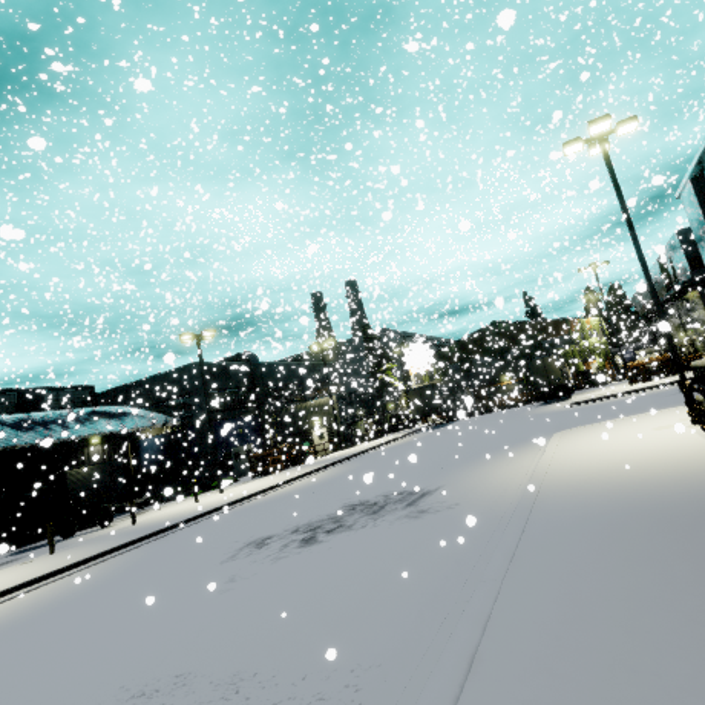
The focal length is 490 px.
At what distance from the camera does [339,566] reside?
33.5 feet

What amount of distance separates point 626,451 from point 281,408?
1508 inches

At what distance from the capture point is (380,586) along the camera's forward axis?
8420 millimetres

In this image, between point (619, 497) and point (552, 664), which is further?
point (619, 497)

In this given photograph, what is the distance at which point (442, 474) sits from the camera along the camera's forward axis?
18.5 m

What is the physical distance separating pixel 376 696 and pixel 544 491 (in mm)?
6701

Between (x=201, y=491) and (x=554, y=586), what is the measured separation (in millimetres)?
33816

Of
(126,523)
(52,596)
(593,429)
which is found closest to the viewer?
(52,596)

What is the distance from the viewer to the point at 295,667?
642 cm

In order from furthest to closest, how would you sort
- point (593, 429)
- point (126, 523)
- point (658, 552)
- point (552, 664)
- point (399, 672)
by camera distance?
point (126, 523)
point (593, 429)
point (658, 552)
point (399, 672)
point (552, 664)

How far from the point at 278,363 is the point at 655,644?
5048 cm

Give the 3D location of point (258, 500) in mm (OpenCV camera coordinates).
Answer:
(-4414, 7064, 25236)

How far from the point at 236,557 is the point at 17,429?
90.1ft

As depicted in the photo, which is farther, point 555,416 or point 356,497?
point 555,416

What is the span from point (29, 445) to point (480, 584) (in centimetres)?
3244

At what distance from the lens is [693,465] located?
950cm

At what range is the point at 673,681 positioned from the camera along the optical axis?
370 centimetres

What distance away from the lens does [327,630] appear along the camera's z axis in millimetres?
7227

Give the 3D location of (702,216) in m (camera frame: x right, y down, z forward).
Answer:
(5.49, -2.12, 7.00)

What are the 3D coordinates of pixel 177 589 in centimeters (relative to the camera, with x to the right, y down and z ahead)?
(-381, 519, 1190)

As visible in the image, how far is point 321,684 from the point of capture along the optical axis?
230 inches

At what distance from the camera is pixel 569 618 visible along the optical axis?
200 inches

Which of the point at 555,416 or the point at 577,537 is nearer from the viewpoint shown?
the point at 577,537
